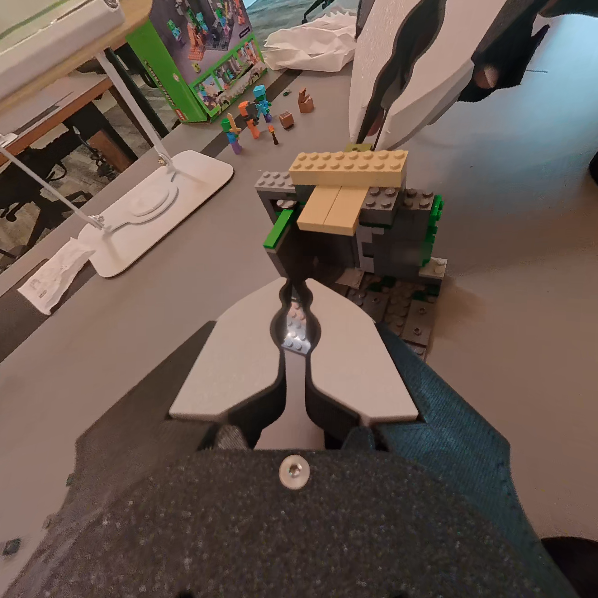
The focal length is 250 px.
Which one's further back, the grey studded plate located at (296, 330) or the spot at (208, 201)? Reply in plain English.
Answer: The farther one is the spot at (208, 201).
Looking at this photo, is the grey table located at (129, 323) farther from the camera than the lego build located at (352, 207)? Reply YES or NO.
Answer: YES
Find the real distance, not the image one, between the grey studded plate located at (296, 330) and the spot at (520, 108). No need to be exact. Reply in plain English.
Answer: 323 mm
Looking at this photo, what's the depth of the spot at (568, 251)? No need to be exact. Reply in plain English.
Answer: Looks like 175 mm.
